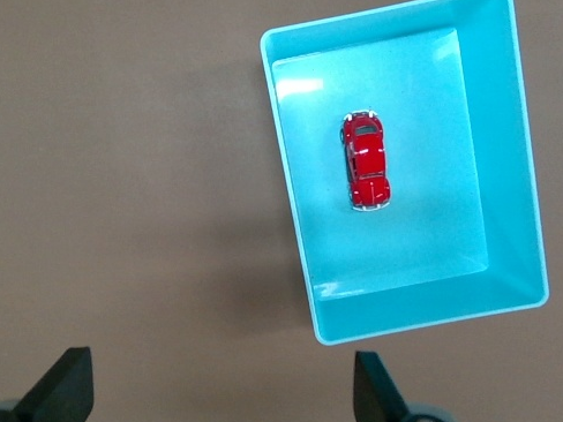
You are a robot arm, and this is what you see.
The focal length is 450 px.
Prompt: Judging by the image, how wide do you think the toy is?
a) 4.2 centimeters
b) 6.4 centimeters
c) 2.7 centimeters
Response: a

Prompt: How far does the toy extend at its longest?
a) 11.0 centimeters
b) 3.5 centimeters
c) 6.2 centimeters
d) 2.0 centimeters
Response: a

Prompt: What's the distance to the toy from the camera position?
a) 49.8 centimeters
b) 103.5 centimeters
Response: a

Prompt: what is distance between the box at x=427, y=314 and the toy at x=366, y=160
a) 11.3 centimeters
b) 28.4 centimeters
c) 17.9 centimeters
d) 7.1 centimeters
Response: c

